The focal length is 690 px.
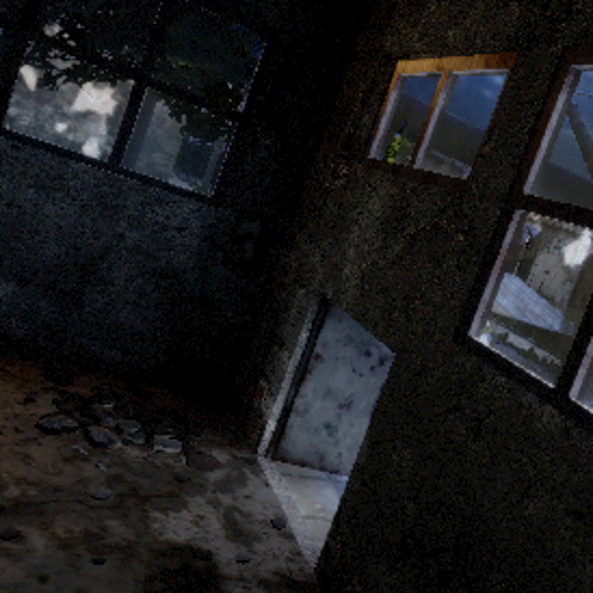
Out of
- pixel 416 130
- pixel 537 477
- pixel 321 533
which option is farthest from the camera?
pixel 416 130

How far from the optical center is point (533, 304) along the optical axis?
6.82 m

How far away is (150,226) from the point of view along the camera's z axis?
31.6 feet

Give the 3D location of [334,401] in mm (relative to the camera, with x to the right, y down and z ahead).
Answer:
(524, 1312, 8808)

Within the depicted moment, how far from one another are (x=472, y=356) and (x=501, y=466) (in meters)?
0.94

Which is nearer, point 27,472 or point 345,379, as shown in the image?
point 27,472

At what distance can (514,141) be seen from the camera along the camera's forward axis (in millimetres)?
5364

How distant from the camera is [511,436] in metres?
4.48

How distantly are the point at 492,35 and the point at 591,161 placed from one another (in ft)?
24.4

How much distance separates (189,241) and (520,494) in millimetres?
6527

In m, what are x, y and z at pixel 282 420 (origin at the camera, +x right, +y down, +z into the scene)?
(-0.11, 1.53, 8.83)

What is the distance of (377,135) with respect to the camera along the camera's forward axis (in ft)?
26.9

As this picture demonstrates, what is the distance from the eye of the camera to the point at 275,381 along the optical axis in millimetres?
8952

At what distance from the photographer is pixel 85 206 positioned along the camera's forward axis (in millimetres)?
9382

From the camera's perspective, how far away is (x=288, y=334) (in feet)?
29.5

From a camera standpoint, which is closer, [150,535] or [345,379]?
[150,535]

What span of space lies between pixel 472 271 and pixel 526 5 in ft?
8.00

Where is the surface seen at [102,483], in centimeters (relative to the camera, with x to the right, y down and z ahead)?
(-176, 178, 723)

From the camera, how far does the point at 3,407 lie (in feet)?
27.0

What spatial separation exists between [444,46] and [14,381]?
6.23 metres

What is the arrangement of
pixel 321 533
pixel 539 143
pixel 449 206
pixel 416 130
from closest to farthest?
pixel 539 143
pixel 449 206
pixel 321 533
pixel 416 130

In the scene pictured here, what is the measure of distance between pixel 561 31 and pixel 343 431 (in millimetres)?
5564

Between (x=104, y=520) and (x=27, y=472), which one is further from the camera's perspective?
(x=27, y=472)
